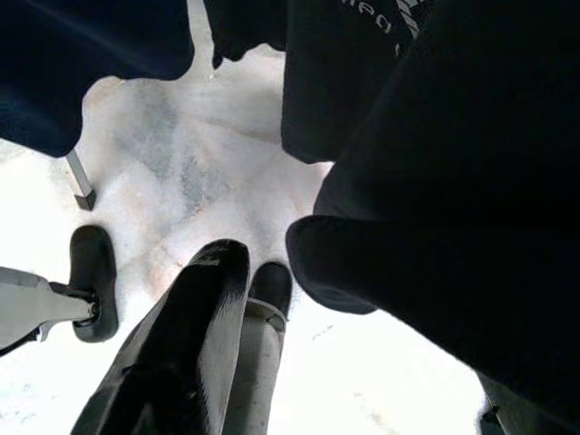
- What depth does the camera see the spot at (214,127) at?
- It's roughly 0.616 meters from the lens.
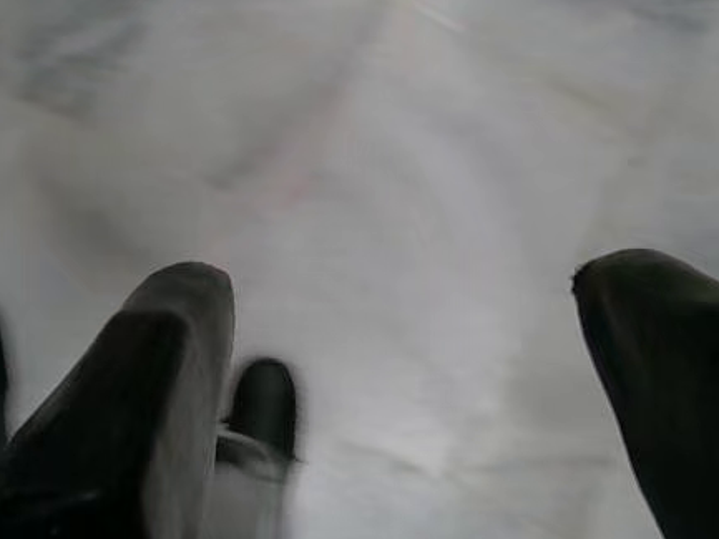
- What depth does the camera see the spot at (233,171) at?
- It's roughly 0.610 meters from the lens.
